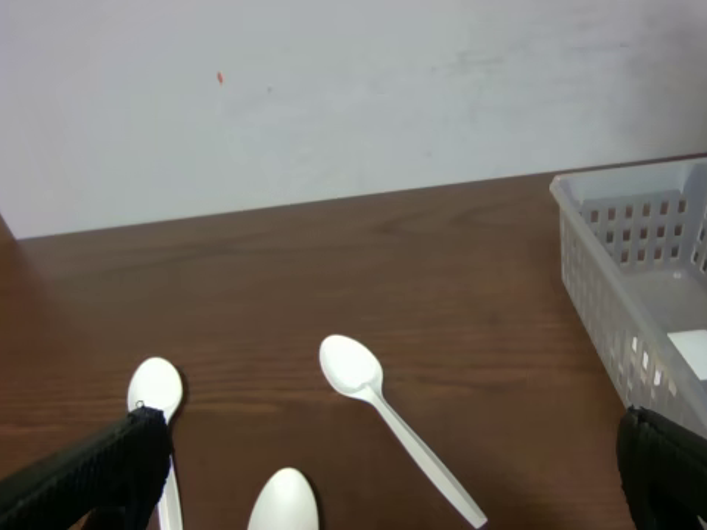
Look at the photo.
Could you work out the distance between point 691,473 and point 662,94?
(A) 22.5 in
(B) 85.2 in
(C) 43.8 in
A
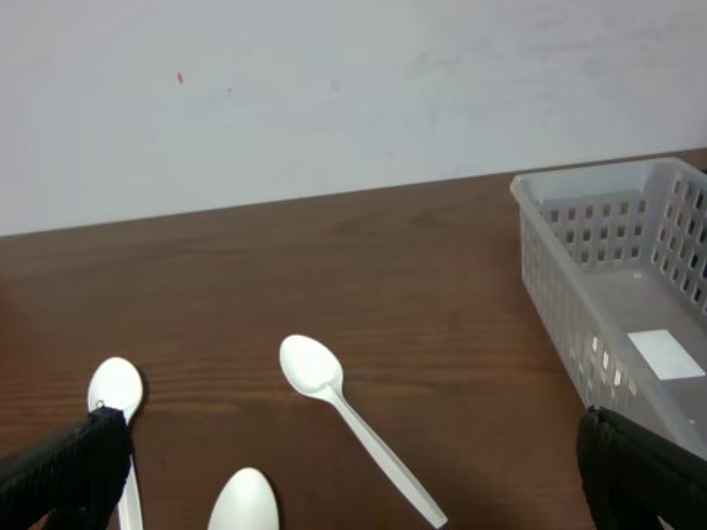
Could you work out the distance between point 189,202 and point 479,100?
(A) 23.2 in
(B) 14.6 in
B
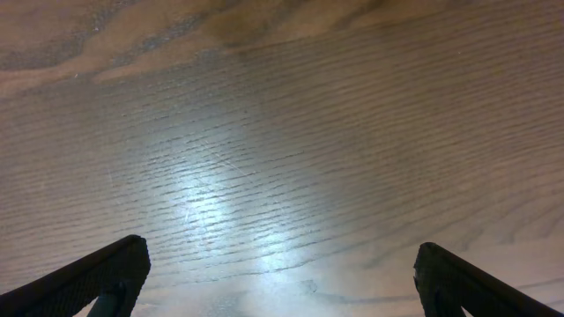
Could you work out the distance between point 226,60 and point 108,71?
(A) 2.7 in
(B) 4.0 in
A
